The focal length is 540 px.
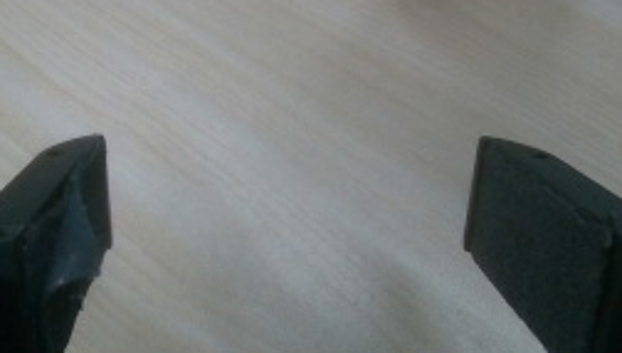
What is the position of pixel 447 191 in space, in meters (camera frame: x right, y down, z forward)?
(0.033, 0.003, 0.139)

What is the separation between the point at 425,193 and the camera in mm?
139

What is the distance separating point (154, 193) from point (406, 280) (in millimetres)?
64

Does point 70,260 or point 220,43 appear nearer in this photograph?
point 70,260

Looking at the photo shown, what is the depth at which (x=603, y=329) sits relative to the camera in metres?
0.072

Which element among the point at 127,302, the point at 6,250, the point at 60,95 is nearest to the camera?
the point at 6,250

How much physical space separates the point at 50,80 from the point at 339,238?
0.093 m

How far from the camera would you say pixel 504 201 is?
8.9 centimetres

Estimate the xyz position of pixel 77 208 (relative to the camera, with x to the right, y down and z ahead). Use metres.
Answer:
(-0.035, 0.005, 0.078)

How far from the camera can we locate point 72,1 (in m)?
0.160

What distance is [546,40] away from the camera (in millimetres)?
165

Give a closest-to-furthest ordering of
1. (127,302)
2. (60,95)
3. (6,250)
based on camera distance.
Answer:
(6,250)
(127,302)
(60,95)

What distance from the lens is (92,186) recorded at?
8.5 centimetres

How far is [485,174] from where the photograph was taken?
0.094 metres

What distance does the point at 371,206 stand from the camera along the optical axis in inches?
5.35

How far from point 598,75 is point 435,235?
0.071 meters

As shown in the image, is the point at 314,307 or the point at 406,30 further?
the point at 406,30

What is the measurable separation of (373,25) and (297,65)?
2.8 cm

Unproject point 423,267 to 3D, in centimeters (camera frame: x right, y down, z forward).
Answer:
(2.5, 2.1, 13.0)

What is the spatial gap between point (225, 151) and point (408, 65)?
2.31 inches

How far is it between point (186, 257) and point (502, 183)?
0.238ft

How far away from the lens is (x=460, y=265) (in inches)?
5.17

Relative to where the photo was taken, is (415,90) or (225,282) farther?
(415,90)
